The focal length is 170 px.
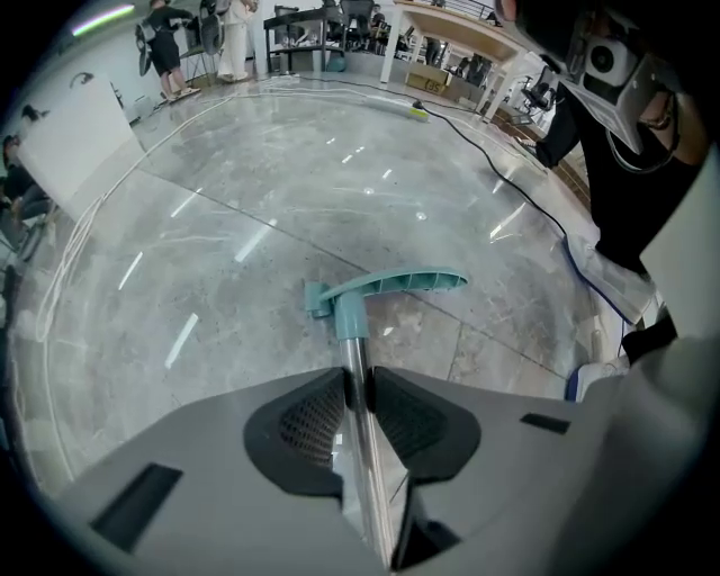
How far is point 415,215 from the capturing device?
0.194 m

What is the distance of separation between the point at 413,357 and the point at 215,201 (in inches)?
11.07

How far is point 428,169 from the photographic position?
24.7cm

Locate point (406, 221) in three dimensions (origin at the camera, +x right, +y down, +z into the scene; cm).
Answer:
(5.5, -7.6, 18.7)

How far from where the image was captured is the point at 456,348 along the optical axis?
143 millimetres

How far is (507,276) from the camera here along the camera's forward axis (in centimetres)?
18.5

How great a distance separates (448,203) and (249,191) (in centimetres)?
26.9

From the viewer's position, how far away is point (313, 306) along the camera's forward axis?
0.124 meters

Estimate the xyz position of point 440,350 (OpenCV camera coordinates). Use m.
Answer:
(0.074, 0.058, 0.141)

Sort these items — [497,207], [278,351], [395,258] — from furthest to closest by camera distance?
[497,207] > [395,258] > [278,351]

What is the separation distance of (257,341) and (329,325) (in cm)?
6.1

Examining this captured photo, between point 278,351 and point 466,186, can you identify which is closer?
point 278,351

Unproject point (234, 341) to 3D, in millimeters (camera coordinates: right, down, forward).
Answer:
(-103, 46, 119)

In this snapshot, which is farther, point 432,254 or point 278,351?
point 432,254

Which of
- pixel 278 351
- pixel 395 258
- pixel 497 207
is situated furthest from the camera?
pixel 497 207

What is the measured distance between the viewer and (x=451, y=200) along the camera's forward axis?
221 mm

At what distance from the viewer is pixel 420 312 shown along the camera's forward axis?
0.150 m

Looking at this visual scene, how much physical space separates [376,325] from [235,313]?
0.120 meters

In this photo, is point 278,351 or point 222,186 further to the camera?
point 222,186

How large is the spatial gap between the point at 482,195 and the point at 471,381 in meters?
0.308

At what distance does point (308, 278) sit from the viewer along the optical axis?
14.5 cm

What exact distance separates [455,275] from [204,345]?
0.223m

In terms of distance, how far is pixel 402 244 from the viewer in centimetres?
17.3
